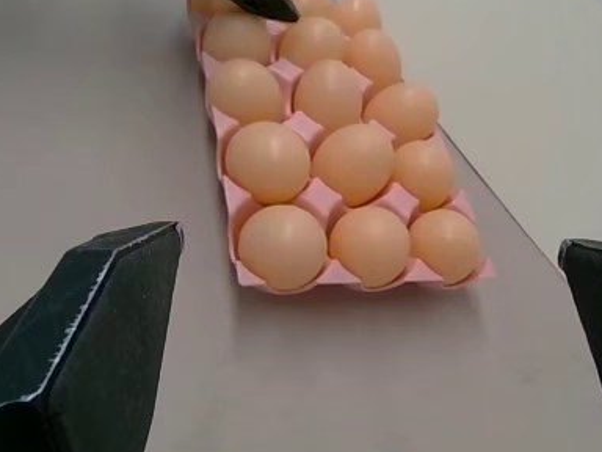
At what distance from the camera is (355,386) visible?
0.278 metres

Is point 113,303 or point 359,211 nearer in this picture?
point 113,303

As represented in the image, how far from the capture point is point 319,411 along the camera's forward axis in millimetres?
264

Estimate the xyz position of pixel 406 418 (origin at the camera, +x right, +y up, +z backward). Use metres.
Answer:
(0.047, -0.085, -0.274)

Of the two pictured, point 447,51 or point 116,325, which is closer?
point 116,325

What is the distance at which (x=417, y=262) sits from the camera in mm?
300

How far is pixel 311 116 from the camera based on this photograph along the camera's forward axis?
34.2 cm

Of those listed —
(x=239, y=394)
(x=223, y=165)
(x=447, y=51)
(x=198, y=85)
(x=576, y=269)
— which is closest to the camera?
(x=576, y=269)

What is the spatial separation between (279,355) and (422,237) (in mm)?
92

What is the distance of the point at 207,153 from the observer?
0.350 metres

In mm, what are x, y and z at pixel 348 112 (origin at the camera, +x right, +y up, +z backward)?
(27, 64, -344)

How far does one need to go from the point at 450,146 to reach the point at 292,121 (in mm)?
140

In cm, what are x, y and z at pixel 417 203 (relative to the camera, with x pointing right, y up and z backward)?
(6.2, 1.2, -32.7)

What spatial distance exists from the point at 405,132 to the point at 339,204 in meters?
0.079

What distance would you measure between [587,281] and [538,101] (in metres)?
0.455

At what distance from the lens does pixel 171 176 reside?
32.9 cm

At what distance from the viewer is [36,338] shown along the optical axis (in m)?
0.065

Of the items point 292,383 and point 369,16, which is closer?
point 292,383

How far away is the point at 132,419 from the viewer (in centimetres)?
7.9

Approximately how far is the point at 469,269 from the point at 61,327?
0.871 ft

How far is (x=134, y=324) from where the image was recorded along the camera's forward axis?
81mm

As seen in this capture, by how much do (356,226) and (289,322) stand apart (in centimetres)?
5.5

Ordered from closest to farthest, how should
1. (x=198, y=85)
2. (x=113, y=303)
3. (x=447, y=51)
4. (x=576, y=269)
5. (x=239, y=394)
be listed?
(x=113, y=303), (x=576, y=269), (x=239, y=394), (x=198, y=85), (x=447, y=51)
